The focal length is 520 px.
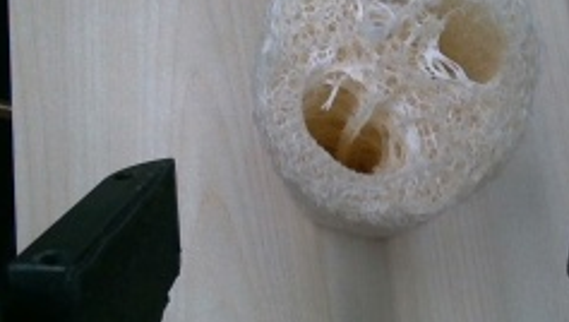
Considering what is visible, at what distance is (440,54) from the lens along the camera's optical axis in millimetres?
106

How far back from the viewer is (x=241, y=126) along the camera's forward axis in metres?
0.19

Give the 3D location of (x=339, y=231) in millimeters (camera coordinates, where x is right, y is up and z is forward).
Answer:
(19, -24, 181)

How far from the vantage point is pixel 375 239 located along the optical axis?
17.9 centimetres

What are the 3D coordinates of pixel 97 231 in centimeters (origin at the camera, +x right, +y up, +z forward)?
(-2.5, -1.0, 7.3)

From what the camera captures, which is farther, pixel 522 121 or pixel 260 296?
pixel 260 296

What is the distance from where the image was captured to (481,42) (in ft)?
0.34

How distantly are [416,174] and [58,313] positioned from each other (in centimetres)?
6.8

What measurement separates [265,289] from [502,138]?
104 mm

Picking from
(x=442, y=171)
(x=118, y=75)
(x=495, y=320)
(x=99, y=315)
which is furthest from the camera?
(x=118, y=75)

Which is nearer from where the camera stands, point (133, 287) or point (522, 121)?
point (133, 287)

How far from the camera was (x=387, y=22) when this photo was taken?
10.4 centimetres

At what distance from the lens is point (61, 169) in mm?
195

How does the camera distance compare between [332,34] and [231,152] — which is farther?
[231,152]

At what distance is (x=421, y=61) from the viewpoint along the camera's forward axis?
0.10 meters

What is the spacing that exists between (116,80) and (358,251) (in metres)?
0.11

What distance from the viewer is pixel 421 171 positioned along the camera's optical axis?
103 mm

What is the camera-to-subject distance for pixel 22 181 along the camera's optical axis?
0.641 feet

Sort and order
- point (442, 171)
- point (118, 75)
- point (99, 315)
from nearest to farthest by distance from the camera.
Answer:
point (99, 315) → point (442, 171) → point (118, 75)

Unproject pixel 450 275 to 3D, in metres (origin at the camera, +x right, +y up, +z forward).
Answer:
(0.057, -0.039, 0.175)

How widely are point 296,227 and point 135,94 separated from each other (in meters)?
0.08

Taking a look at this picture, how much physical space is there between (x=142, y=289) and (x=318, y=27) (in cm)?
5.8

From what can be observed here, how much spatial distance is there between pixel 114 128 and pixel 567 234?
16.4 centimetres
